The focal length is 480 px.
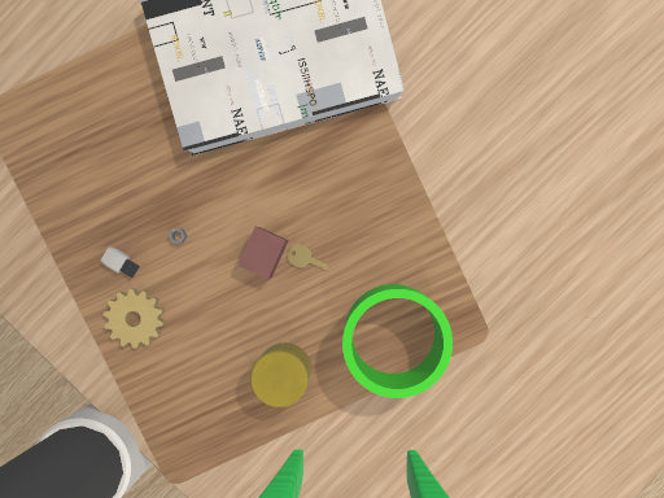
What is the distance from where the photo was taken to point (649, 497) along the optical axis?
1.176 m

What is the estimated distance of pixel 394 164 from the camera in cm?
43.6

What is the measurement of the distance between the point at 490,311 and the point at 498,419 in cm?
10.2

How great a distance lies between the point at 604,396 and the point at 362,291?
9.74 inches

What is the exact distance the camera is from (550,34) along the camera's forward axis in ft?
1.403

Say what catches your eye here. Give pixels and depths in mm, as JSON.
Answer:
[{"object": "cylinder", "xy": [280, 375], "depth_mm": 407}, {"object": "gear", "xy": [126, 326], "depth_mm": 443}, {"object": "book", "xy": [271, 48], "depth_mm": 418}, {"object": "key", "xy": [304, 257], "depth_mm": 438}, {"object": "block", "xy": [262, 252], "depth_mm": 423}, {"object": "plug", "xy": [119, 262], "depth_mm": 441}]

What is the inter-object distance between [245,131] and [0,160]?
0.229 metres

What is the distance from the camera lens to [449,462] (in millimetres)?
436

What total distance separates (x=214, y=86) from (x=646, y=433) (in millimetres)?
503

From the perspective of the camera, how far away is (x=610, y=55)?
42.5 centimetres

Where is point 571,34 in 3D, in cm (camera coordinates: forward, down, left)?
(42.7, -19.3, -21.6)

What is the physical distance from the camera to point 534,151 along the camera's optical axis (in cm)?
42.9

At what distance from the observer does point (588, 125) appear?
16.79 inches

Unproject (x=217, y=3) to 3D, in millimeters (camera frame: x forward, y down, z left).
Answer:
(420, -207, 96)

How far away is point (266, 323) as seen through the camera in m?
0.444
